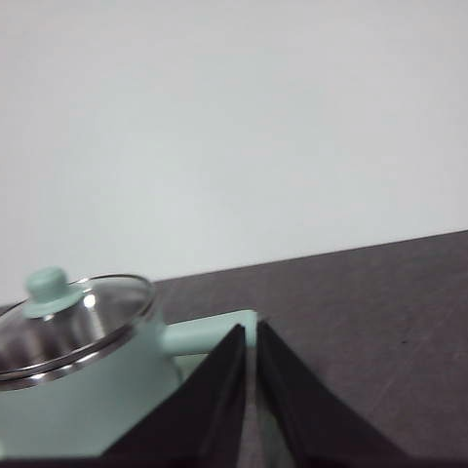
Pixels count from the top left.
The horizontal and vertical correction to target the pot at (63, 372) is 127 millimeters left and 126 millimeters down.
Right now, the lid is 257 millimeters from the gripper tips.
